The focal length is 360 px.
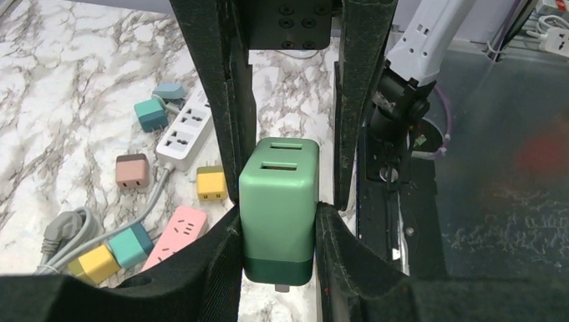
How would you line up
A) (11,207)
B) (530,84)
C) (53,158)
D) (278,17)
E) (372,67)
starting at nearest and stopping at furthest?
(372,67) < (278,17) < (11,207) < (53,158) < (530,84)

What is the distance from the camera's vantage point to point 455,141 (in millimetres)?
622

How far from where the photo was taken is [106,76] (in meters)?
0.66

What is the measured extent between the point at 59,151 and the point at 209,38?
549 mm

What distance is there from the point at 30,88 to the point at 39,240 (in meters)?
0.30

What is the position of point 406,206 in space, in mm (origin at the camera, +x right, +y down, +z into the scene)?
(186, 69, 544)

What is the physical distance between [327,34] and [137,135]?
1.643 feet

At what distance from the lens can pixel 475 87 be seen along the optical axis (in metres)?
0.70

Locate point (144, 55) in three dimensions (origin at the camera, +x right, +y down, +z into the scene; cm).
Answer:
(-26.7, -20.1, 70.2)

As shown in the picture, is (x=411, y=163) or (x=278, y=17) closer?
(x=278, y=17)

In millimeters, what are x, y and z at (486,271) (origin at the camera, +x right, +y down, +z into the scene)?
(284, 155, 491)

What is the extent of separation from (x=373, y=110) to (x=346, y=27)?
0.49 meters

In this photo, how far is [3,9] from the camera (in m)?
0.75

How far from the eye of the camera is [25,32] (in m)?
0.72

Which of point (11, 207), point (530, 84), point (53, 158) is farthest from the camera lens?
point (530, 84)

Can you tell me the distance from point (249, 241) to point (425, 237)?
45.2 centimetres

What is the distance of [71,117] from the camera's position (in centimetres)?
60.6

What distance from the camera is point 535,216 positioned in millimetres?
546

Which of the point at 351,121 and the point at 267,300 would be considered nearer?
the point at 351,121

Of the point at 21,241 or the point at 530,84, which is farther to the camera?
the point at 530,84

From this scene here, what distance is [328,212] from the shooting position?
0.13 metres

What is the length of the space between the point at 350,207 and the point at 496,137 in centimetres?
31.7

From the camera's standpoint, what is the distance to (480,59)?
756 millimetres
